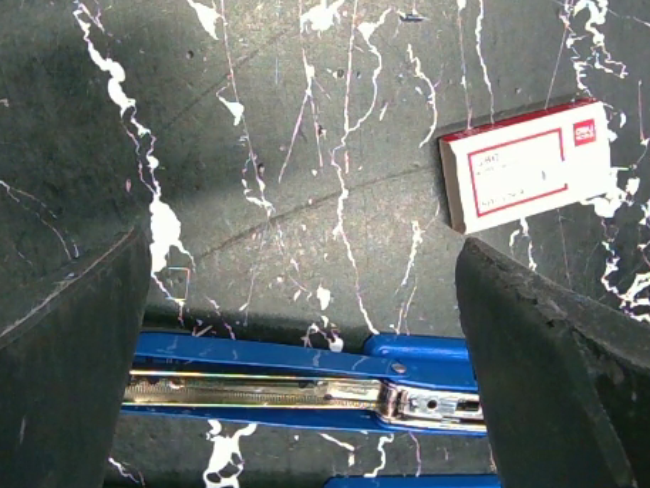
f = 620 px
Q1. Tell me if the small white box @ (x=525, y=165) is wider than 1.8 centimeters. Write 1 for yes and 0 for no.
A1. 1

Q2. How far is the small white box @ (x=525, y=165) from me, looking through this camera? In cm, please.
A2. 24.3 centimeters

